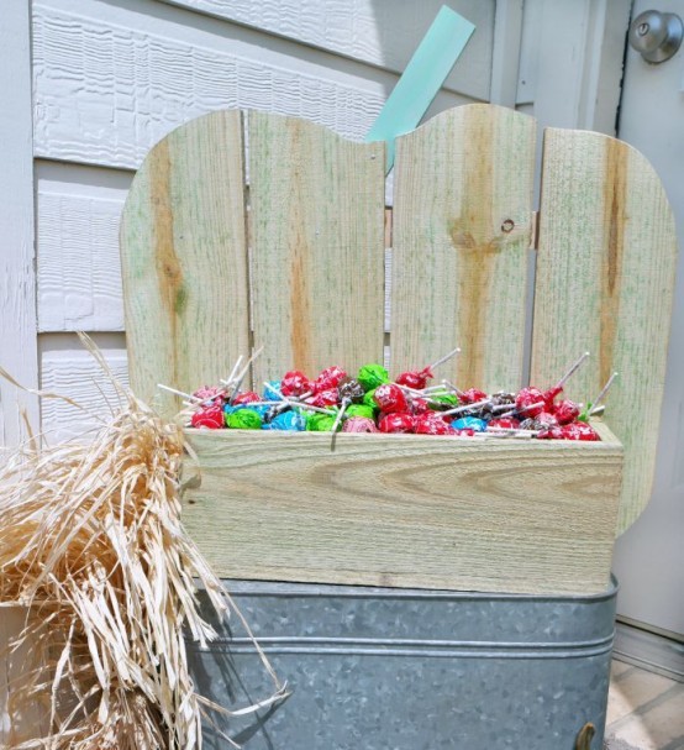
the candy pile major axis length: 43 centimeters
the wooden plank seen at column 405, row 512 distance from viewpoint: 94 centimeters
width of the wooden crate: 58 centimeters
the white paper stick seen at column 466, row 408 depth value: 100 centimeters
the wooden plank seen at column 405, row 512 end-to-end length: 39 centimeters
